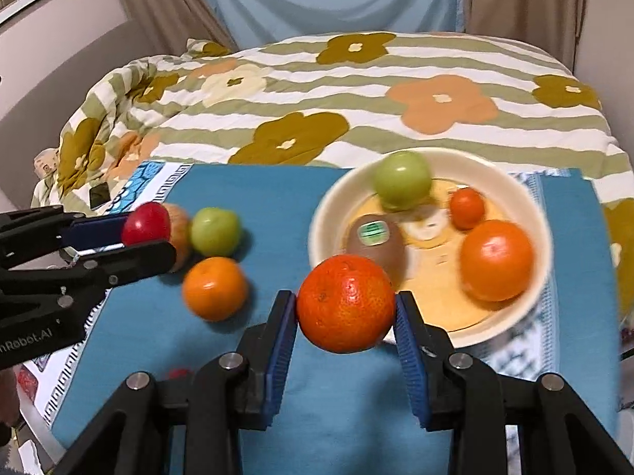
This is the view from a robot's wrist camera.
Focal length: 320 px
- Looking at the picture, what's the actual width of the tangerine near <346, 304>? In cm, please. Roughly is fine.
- 4 centimetres.
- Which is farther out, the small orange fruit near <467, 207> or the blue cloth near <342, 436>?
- The small orange fruit.
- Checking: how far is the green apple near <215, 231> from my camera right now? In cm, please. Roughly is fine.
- 28 centimetres.
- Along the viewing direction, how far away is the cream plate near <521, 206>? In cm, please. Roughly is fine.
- 25 centimetres.
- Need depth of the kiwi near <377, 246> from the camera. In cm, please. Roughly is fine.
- 23 centimetres.
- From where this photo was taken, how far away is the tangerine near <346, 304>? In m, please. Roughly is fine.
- 0.10 metres.
